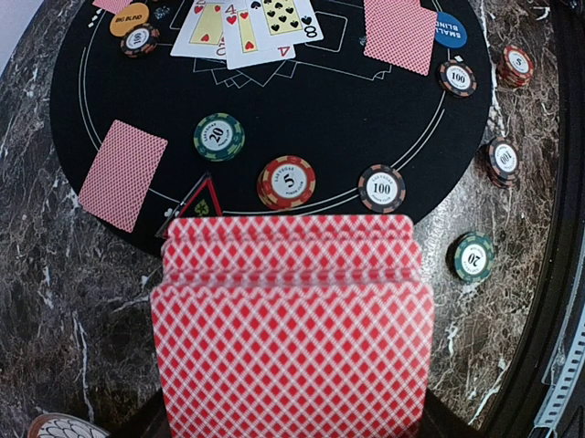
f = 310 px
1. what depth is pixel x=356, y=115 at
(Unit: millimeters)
The camera is 252 mm from pixel x=356, y=115.
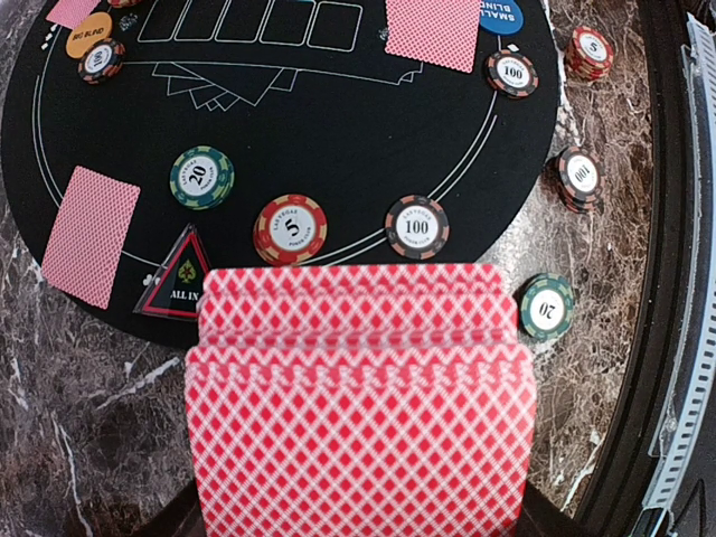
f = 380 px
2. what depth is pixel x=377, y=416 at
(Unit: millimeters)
The camera is 61 mm from pixel x=377, y=416.
